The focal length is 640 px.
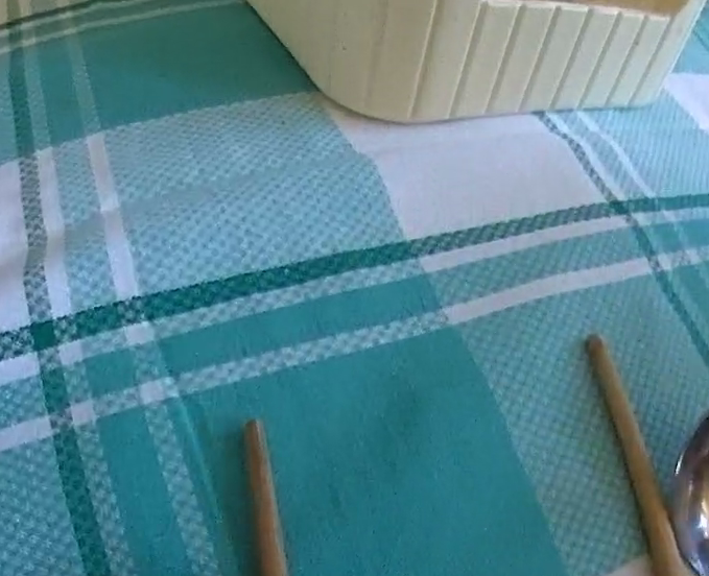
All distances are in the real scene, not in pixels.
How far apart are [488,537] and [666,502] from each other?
0.049m

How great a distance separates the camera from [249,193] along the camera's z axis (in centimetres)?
17.6

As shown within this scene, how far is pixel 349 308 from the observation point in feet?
0.521

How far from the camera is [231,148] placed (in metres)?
0.188

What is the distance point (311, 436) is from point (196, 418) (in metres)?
0.025

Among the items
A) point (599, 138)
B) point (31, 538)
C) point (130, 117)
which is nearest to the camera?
point (31, 538)

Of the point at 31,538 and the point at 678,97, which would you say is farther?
the point at 678,97

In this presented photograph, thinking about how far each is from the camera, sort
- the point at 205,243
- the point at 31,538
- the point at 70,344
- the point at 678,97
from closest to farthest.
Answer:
the point at 31,538 → the point at 70,344 → the point at 205,243 → the point at 678,97

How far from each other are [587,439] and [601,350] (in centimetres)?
2.6

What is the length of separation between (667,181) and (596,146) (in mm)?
30

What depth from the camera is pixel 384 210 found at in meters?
0.181

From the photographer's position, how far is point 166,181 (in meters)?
0.176

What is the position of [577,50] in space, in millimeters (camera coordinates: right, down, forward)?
(79, -85, 205)

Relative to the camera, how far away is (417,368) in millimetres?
152

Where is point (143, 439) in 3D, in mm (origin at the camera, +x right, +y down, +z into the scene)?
(-45, 32, 129)

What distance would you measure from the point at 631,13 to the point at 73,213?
0.635 ft

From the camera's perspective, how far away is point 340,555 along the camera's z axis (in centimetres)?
12.2

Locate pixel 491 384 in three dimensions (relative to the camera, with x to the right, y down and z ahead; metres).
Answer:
(0.033, 0.022, 0.152)

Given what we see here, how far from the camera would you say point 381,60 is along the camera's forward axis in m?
0.188

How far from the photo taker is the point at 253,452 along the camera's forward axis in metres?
0.131

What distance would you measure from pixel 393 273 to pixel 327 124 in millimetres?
61

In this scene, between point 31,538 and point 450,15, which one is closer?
point 31,538
